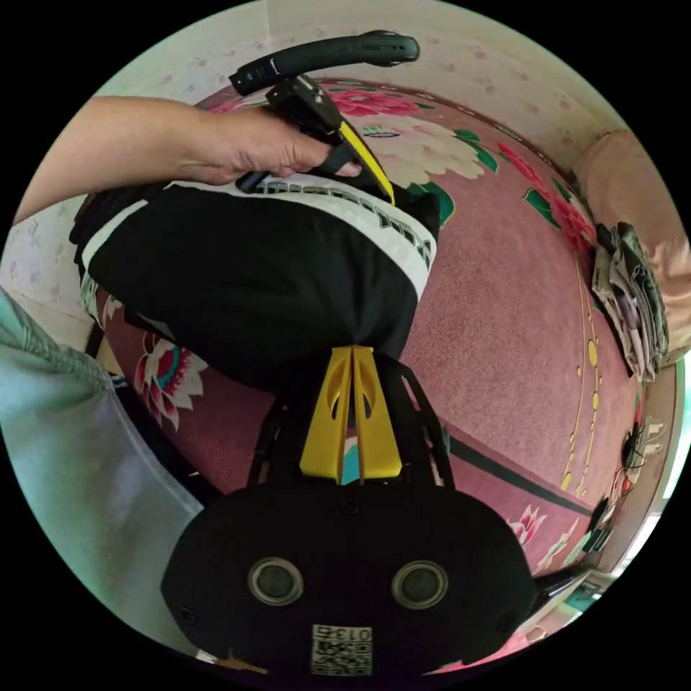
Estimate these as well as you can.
depth of the point at (x=464, y=376) (inches)	8.5
the point at (x=284, y=453) distance from the point at (x=426, y=339) (inches)	7.9
camera proximity the point at (x=221, y=487) vs the point at (x=460, y=186)	point at (x=221, y=487)
